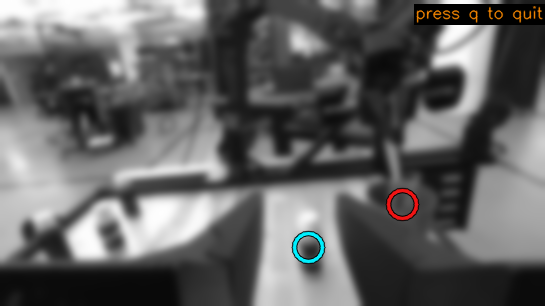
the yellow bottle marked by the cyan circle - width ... 1.2 inches
